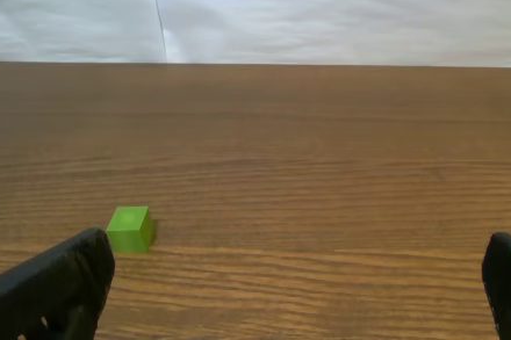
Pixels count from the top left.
does the tool need to go right to center on the green cube
No.
Given the gripper's current pointing direction, how far ahead of the fingertips is the green cube?
13.1 centimeters.
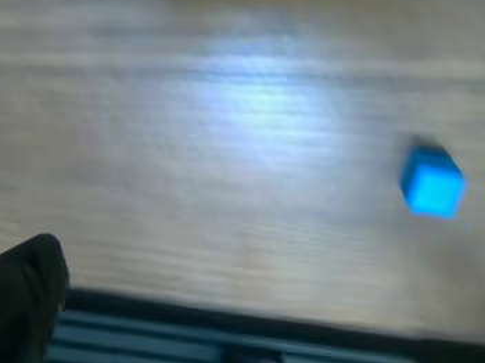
does the tool need to go right to center on the blue cube
Yes.
Given the gripper's current pointing direction, how far ahead of the fingertips is the blue cube?
11.6 centimeters.
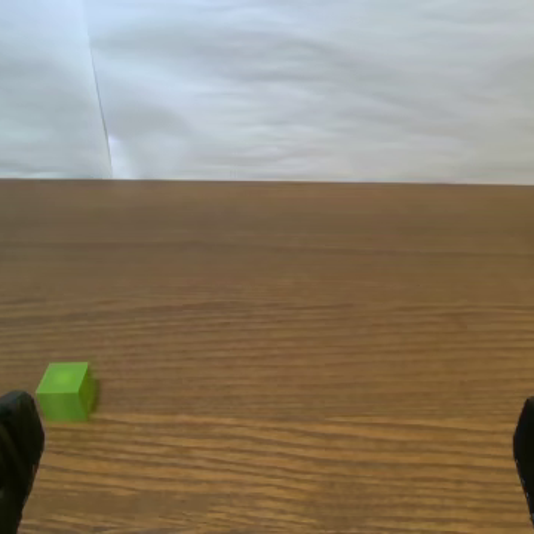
does the tool need to go right to center on the green cube
No.
Given the gripper's current pointing direction, how far ahead of the fingertips is the green cube?
13.1 centimeters.
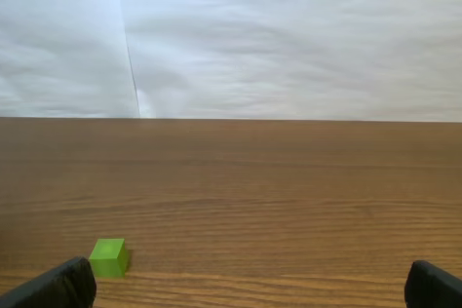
does the tool need to go right to center on the green cube
No.
Given the gripper's current pointing direction, how far ahead of the fingertips is the green cube?
13.1 centimeters.
